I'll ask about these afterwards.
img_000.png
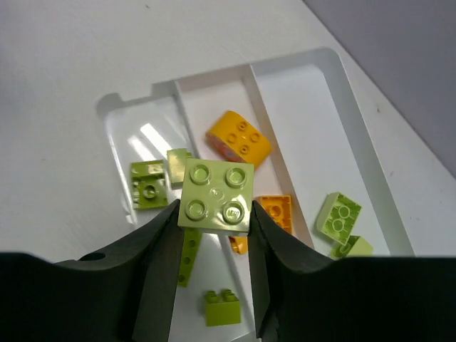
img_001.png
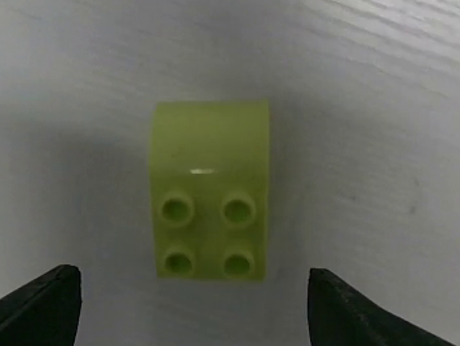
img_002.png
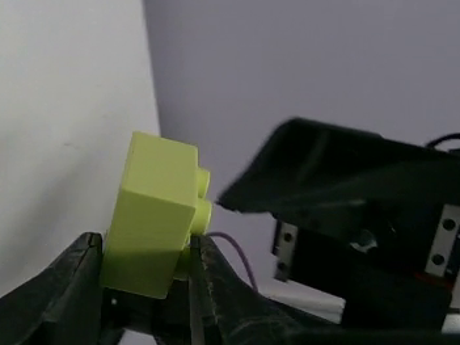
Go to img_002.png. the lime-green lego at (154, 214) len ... 1.7 inches
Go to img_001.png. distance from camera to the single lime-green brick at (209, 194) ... 5.3 inches
